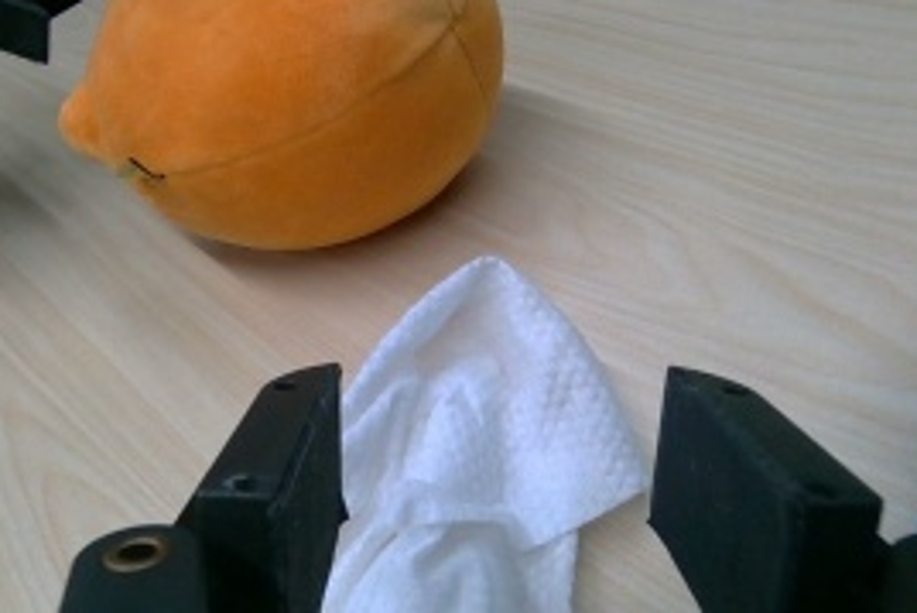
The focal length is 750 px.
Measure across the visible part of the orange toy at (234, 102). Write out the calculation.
True size ~ 14.5 cm
Opposite edges: (66, 102), (494, 102)
Apparent size = 494 - 66 = 428 px
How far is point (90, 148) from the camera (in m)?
0.252
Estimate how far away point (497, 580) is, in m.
0.150
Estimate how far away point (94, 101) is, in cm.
24.0
